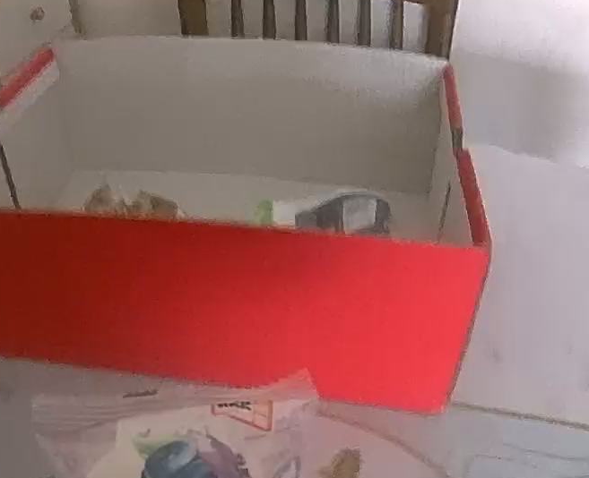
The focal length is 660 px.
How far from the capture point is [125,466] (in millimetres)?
128

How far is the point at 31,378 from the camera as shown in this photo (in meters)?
0.339

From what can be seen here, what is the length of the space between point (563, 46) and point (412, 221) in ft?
2.743

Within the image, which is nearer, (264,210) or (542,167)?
(264,210)

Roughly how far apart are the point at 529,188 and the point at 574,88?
75.8 cm

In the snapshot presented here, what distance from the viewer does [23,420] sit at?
316mm

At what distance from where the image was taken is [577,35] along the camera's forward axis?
3.570ft

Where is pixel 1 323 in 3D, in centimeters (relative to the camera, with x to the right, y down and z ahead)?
(-15.6, 4.1, 33.2)

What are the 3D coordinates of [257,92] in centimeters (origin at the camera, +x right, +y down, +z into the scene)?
(-2.3, -10.3, 46.0)

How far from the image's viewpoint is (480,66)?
1167mm

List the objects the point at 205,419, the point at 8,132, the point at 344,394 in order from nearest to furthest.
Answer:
the point at 205,419 < the point at 344,394 < the point at 8,132

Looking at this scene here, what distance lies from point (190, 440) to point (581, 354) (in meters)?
0.313

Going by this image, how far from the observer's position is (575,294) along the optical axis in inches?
16.46

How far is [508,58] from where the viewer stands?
1145 millimetres

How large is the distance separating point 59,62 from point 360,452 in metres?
0.339

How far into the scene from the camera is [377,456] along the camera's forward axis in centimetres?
31.1

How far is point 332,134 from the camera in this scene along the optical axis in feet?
1.549

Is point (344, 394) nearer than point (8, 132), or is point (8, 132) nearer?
point (344, 394)

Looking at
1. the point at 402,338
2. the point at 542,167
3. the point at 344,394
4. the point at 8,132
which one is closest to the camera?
the point at 402,338

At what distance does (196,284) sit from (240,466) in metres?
0.171

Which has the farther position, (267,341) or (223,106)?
(223,106)

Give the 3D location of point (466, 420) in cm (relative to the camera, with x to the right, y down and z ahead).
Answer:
(9.2, 9.0, 33.2)

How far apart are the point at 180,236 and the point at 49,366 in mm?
132
